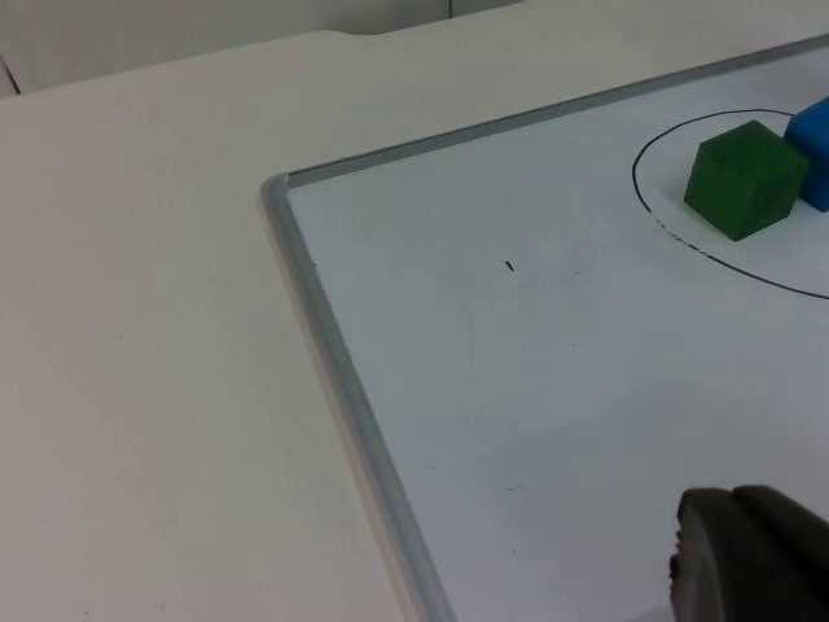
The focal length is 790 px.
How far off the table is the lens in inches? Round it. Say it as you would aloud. Fifteen inches
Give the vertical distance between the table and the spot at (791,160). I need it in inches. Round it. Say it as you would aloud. Two inches
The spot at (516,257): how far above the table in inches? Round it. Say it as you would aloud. Zero inches
